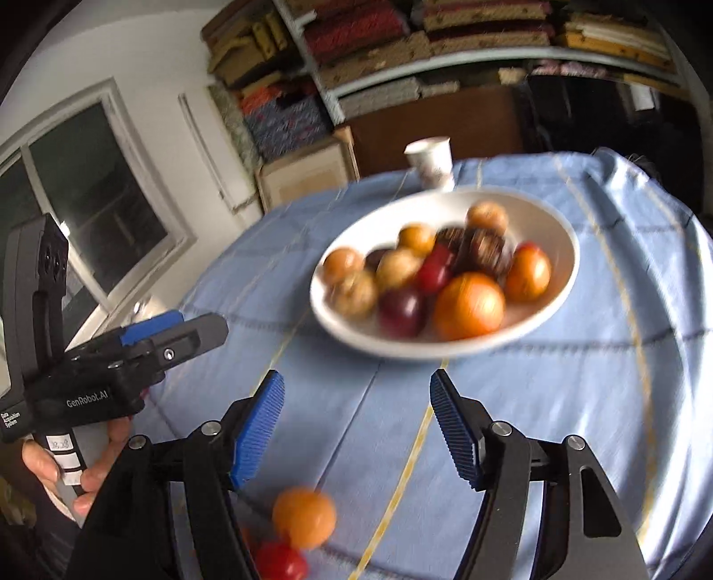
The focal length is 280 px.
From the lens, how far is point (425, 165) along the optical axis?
0.380 meters

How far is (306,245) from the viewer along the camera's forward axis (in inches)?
17.32

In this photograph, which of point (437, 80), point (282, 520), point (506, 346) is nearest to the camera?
point (282, 520)

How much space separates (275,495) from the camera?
154mm

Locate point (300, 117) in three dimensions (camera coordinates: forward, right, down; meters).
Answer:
(1.251, -0.325, -1.046)

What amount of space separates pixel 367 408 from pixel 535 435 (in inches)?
4.59

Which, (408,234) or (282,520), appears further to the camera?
(408,234)

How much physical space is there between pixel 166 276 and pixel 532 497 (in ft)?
4.867

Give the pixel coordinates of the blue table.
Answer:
(602, 401)

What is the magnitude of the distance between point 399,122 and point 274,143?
2.624 feet

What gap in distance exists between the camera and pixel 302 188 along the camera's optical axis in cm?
138.0

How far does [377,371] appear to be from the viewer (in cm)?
20.8

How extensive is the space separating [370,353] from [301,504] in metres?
0.129

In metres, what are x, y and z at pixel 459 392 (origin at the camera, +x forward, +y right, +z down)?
(0.170, 0.068, 0.059)

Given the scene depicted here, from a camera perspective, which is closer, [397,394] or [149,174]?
[397,394]

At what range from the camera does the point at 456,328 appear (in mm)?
164

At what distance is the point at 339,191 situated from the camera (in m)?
0.599

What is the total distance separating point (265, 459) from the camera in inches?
7.05
